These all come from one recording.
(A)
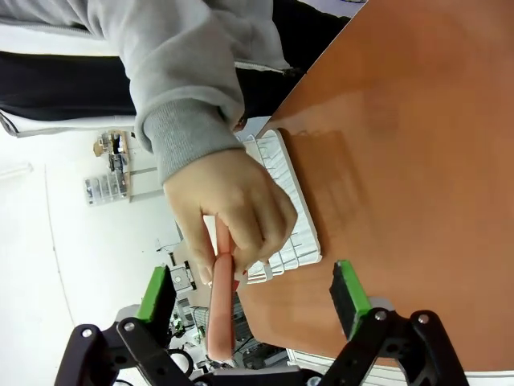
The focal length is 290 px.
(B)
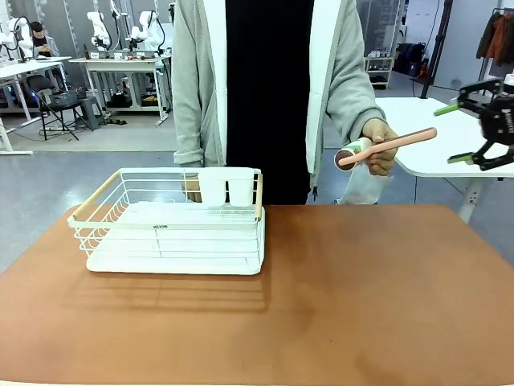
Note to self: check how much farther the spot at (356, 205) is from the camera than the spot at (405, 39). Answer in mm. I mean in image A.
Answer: 160
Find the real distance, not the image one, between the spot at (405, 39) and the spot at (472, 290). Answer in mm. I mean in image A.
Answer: 360
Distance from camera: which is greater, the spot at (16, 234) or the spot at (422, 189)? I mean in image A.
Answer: spot at (16, 234)
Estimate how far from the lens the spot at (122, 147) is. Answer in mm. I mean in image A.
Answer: 4462
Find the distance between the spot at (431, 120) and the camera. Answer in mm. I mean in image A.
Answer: 334
